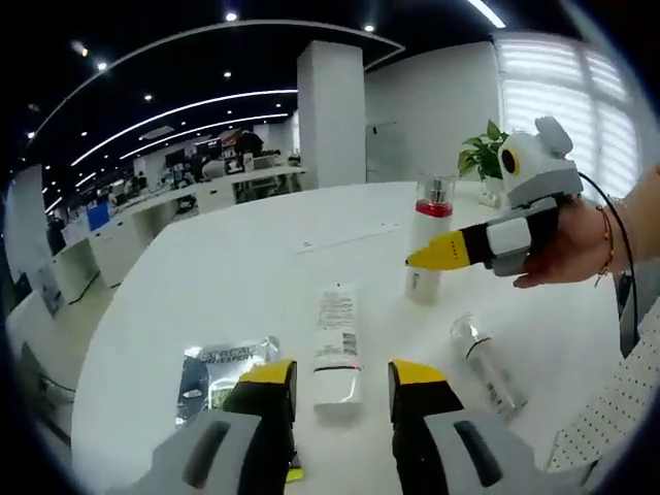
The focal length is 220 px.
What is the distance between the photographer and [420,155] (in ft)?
8.132

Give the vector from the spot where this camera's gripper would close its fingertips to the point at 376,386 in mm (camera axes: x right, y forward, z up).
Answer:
(37, 51, -64)

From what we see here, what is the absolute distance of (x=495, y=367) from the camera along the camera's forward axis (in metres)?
0.146

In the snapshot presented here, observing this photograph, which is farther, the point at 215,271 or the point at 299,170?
the point at 299,170

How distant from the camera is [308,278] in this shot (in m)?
0.338

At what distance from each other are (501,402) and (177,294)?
1.525 feet

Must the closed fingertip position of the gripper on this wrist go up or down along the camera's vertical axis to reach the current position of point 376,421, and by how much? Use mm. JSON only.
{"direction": "down", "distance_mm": 82}

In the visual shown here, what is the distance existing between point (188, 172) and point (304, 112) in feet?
9.355

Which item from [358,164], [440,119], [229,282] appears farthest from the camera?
[358,164]

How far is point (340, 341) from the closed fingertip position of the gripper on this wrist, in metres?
0.072

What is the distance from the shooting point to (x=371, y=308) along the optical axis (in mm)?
271

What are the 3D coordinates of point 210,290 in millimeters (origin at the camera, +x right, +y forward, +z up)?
(-213, 313, -47)

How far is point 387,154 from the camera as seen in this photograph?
2.981 meters

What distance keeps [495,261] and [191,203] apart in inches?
205.94

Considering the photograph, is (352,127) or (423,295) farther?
(352,127)

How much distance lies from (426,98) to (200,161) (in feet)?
14.455

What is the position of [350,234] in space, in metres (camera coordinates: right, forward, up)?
(0.023, 0.487, 0.060)

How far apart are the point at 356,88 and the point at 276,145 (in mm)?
3332

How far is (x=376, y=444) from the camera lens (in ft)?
0.408

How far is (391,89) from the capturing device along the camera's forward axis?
2430 mm

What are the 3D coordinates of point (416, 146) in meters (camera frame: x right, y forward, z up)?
(1.012, 2.487, 1.524)

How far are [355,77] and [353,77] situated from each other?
3.1 centimetres

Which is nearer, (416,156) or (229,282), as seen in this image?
(229,282)

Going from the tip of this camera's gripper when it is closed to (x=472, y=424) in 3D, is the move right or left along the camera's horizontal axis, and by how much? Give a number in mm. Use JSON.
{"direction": "right", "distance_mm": 46}

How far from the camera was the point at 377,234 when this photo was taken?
18.94 inches

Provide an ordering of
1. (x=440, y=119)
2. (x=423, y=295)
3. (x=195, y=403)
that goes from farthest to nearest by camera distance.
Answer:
(x=440, y=119), (x=423, y=295), (x=195, y=403)

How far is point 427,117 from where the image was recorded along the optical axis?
2152 millimetres
